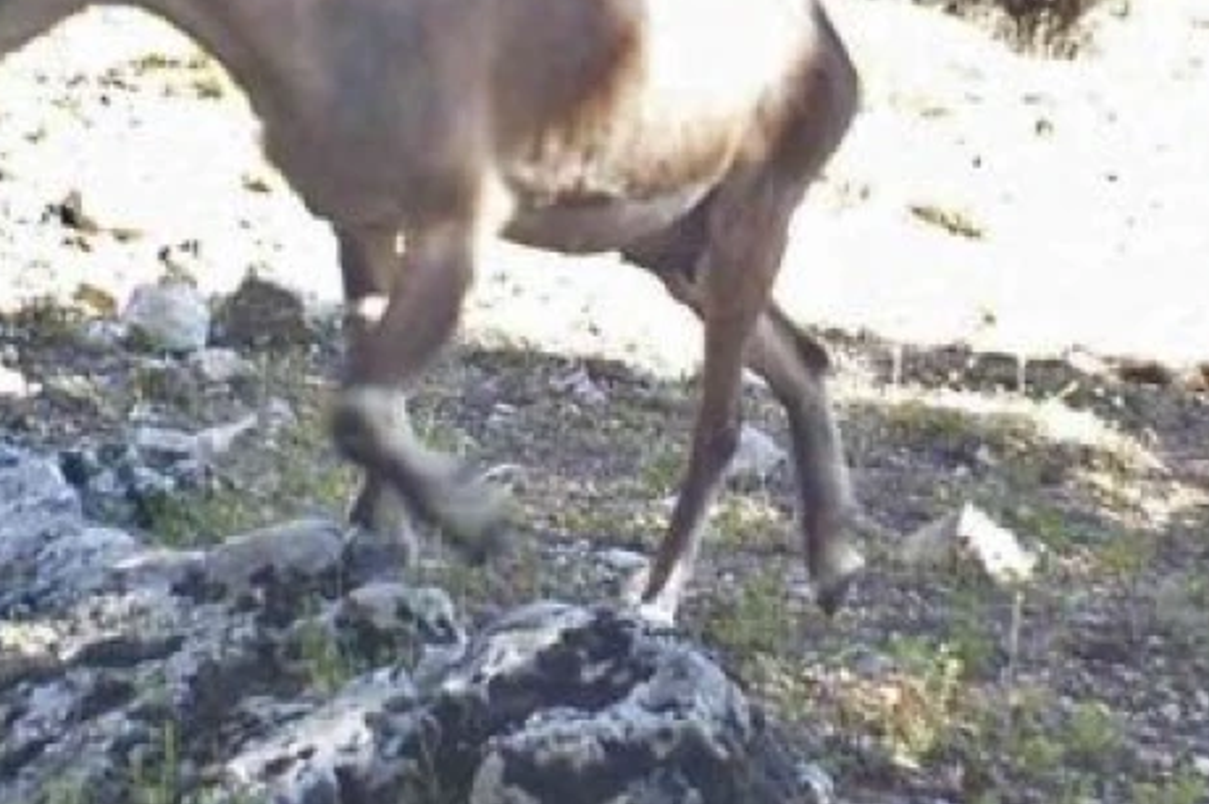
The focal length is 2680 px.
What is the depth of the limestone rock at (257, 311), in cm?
789.5
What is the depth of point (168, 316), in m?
7.590
